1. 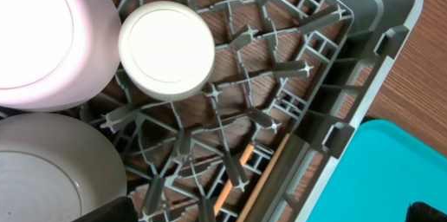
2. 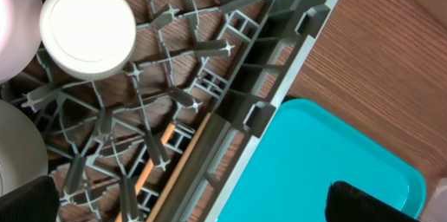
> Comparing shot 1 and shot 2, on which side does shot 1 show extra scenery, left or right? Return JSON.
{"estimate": "left"}
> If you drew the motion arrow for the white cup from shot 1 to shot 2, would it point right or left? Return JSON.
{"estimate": "left"}
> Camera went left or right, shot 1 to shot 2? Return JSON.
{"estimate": "right"}
